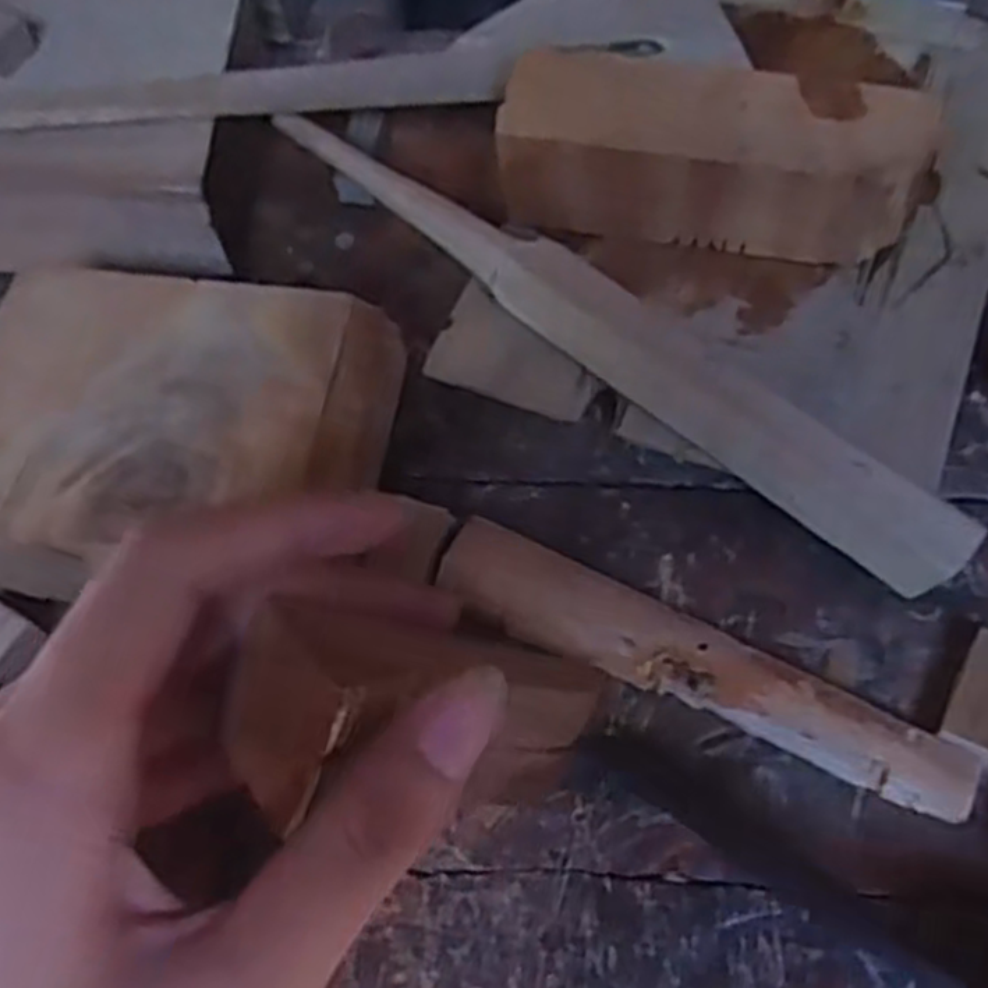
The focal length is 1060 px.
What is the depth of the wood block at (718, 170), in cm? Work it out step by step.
Edges: (496, 115), (930, 168)
True span ≈ 13.1 cm
Span in the image = √((930 − 496)² + (168 − 115)²) = 437 px
Distance = focal length × true span / span in the image = 1060 × 13.1 / 437 = 31.8 cm
